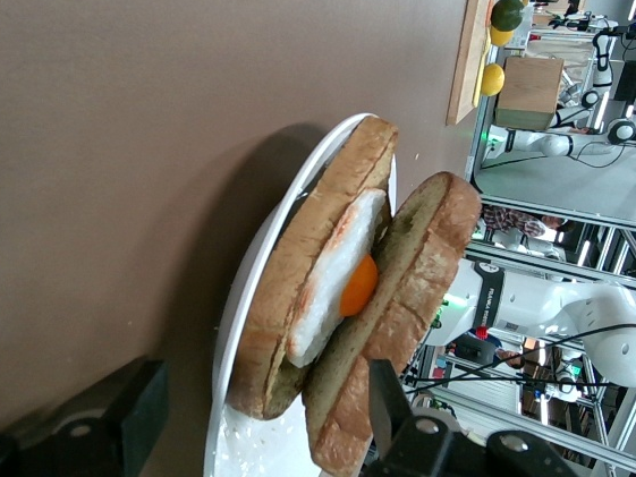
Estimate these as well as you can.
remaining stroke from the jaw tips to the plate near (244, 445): 3.7 centimetres
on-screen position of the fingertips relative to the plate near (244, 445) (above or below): above
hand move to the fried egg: 3.0 centimetres to the right, then 2.7 centimetres up, then 3.2 centimetres forward
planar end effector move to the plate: 1.4 centimetres to the left, then 5.3 centimetres down
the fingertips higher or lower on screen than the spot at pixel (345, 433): higher
